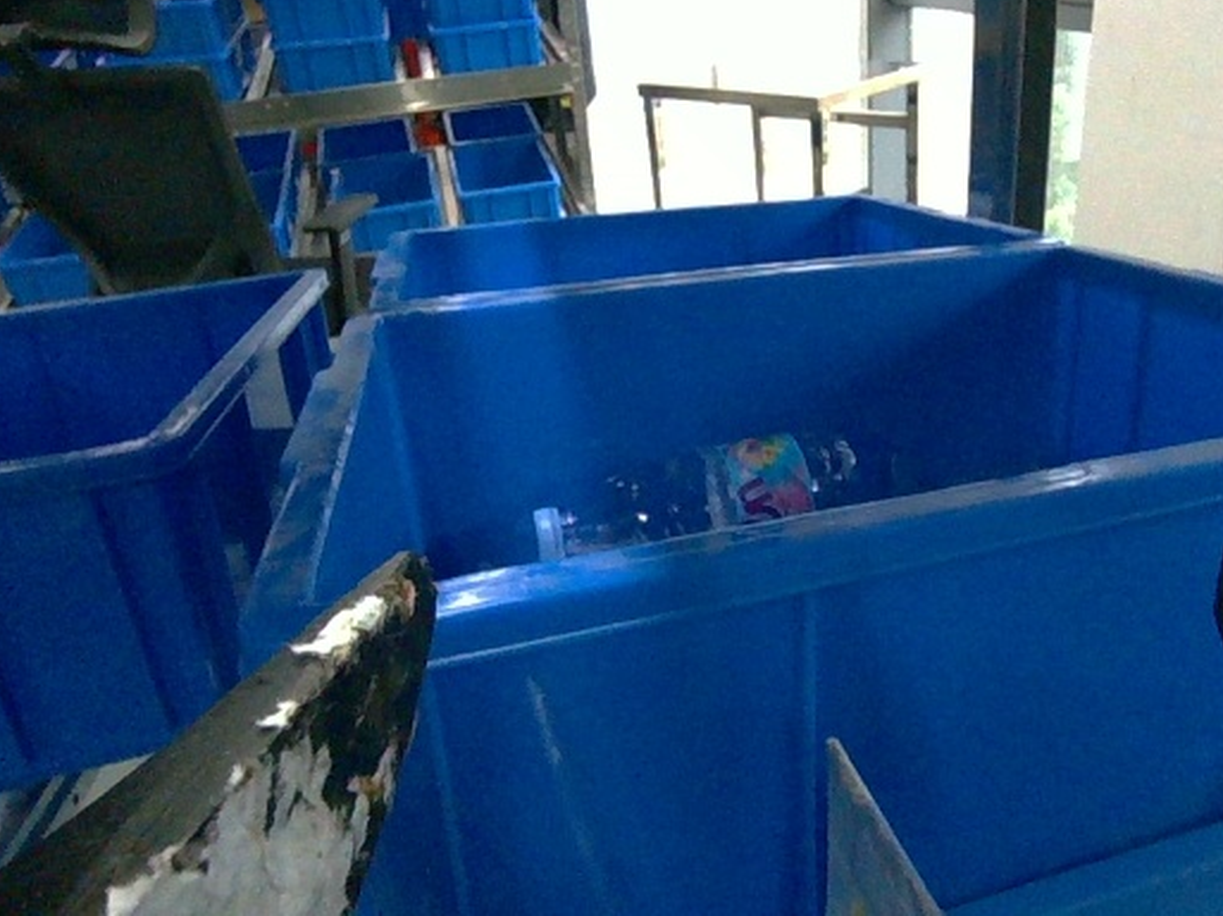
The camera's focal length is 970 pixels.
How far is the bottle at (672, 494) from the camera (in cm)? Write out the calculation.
Actual size ~ 19.8 cm
Edges: (535, 520), (861, 460)
Size in the image = sqrt((861 - 535)**2 + (520 - 460)**2) = 331 px
Depth = focal length * actual size / size in the image = 970 * 19.8 / 331 = 58.0 cm
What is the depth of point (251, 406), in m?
0.583
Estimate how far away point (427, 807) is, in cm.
24.7
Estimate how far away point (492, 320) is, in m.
0.562
